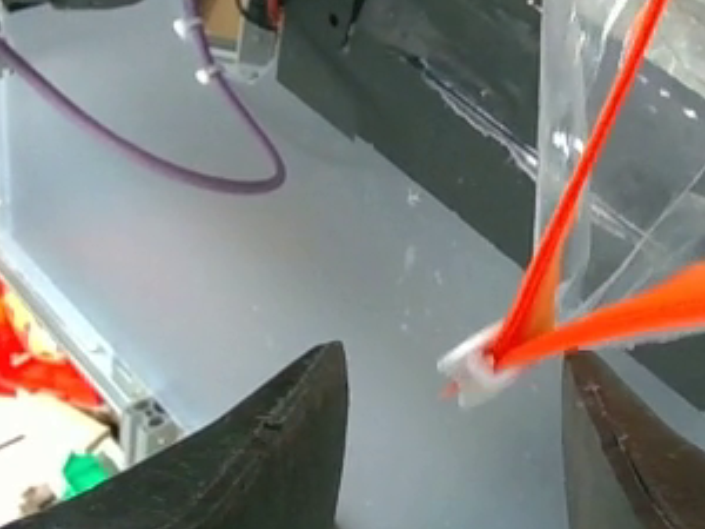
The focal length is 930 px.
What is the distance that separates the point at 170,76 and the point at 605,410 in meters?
0.539

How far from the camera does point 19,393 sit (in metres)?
2.424

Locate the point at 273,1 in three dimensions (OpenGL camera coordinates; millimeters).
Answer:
(-40, 138, -492)

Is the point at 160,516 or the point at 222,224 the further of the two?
the point at 222,224

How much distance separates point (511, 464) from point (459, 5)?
9.71 inches

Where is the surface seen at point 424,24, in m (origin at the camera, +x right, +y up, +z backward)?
(0.034, 0.113, -0.432)

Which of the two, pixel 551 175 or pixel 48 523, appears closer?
pixel 48 523

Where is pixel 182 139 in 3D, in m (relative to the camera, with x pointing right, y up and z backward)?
(-0.110, 0.082, -0.628)

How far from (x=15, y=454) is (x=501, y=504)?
2.182 m

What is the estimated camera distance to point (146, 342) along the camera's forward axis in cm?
78.7

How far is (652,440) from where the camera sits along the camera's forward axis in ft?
0.323

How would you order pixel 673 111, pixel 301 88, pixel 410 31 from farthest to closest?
pixel 301 88
pixel 410 31
pixel 673 111

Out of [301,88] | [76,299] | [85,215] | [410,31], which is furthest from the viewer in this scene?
[76,299]

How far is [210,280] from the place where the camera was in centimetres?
67.0

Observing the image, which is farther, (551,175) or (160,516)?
(551,175)

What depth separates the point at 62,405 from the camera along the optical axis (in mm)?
2497

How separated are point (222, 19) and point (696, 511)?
0.506m

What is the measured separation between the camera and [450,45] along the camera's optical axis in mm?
423

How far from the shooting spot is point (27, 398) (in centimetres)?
245.3

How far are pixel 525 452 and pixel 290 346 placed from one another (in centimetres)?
19.4

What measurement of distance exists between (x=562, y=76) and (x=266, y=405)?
293 millimetres

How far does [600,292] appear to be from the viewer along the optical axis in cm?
40.3

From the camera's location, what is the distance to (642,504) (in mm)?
81
